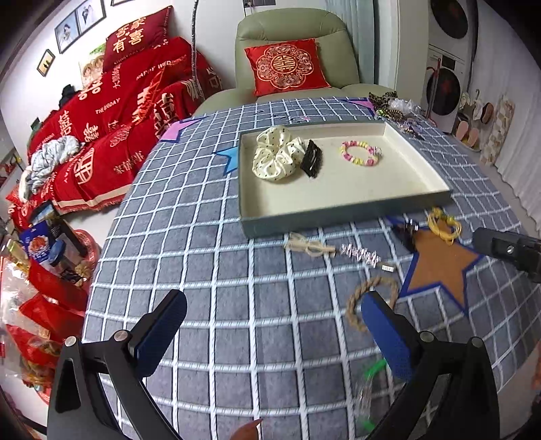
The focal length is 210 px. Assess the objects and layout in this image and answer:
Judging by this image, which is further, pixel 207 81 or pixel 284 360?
pixel 207 81

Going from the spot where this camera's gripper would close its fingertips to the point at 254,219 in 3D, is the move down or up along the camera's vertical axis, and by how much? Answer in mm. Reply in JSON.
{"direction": "up", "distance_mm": 47}

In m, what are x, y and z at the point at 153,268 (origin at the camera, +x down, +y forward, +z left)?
(0.045, 0.225, 0.147)

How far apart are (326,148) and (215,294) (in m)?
0.28

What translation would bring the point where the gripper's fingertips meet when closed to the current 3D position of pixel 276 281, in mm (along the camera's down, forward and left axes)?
(14, 71, -4)

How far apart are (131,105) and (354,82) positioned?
5.262ft

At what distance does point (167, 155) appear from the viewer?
0.40 metres

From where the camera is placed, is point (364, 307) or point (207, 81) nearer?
point (364, 307)

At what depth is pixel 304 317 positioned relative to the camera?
176mm

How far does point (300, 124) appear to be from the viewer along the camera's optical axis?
33.5cm

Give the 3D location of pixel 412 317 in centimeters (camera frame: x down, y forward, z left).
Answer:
(8.3, 15.7, -13.5)

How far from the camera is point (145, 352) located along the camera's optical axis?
0.06 metres

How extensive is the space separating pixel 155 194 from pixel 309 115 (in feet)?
1.23

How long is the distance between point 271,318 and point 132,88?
180.3cm

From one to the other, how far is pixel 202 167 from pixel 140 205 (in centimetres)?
12.8

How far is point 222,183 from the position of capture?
1.003 ft

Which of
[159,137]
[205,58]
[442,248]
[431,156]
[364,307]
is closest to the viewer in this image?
[364,307]

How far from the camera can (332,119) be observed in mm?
410

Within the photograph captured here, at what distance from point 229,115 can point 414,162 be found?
465 mm

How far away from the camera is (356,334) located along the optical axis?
15.9 cm

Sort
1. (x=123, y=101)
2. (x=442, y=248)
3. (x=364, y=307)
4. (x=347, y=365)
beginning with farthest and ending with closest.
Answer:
(x=123, y=101) → (x=442, y=248) → (x=347, y=365) → (x=364, y=307)

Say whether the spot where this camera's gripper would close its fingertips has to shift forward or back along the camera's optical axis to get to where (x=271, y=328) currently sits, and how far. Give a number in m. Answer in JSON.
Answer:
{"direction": "forward", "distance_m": 0.043}

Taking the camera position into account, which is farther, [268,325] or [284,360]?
[268,325]

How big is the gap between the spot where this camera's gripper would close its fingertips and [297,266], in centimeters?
8.1

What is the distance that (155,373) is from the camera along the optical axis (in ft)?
0.49

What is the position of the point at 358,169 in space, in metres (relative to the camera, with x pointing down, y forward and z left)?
(-0.093, 0.286, -0.128)

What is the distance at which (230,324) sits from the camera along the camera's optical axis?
179mm
